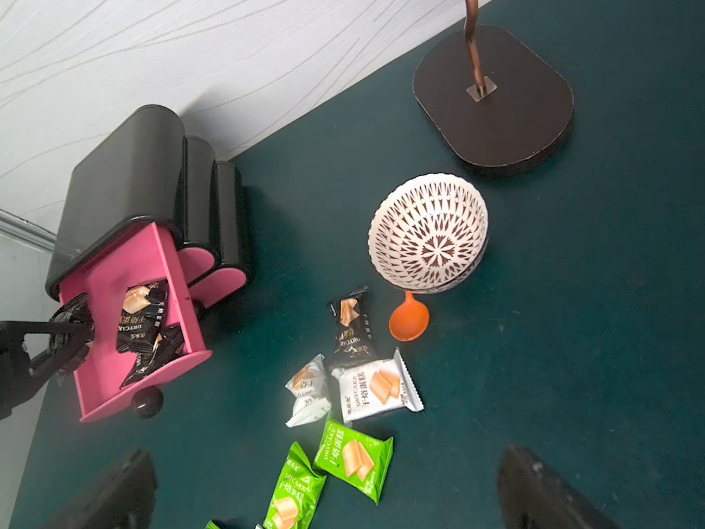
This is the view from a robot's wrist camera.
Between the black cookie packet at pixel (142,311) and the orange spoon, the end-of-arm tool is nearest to the orange spoon.
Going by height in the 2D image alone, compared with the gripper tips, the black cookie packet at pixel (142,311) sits higher.
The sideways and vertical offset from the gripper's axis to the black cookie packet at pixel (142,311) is 195 mm to the left and 135 mm down.
